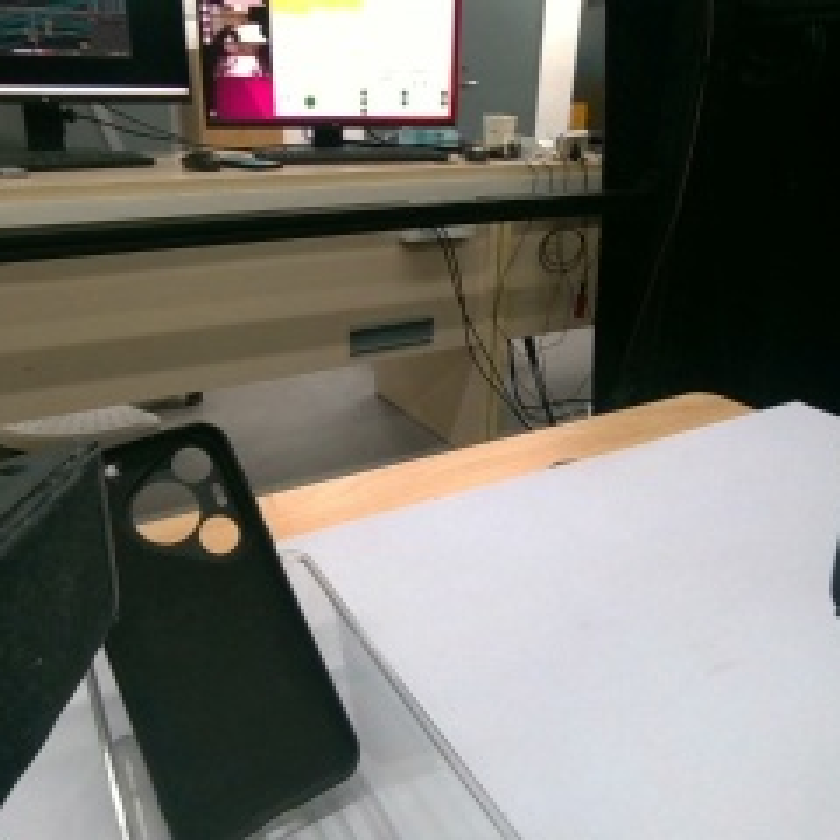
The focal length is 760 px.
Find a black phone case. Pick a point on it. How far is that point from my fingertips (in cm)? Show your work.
Where the fingertips would meet: at (458, 469), depth ≈ 11.4 cm
Black phone case: at (239, 719), depth ≈ 30.3 cm
Ahead = object depth − fingertip depth = 30.3 − 11.4 = 18.9 cm
Right of the fingertips ≈ -7.2 cm
Down from the fingertips ≈ 11.3 cm
Distance = √(ahead² + right² + down²) = √(18.9² + (-7.2)² + 11.3²) = 23.2 cm
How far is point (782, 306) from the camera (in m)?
1.508
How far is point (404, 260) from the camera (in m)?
1.662
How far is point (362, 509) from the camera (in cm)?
56.8
